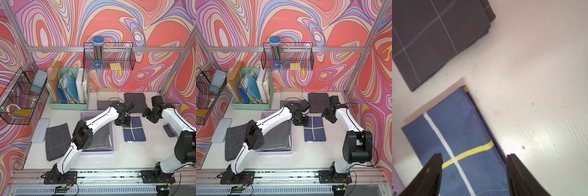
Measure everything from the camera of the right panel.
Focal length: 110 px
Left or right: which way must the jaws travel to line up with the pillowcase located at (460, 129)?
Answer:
My answer: left.
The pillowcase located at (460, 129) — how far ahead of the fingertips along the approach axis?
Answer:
The pillowcase located at (460, 129) is 10.3 centimetres ahead.
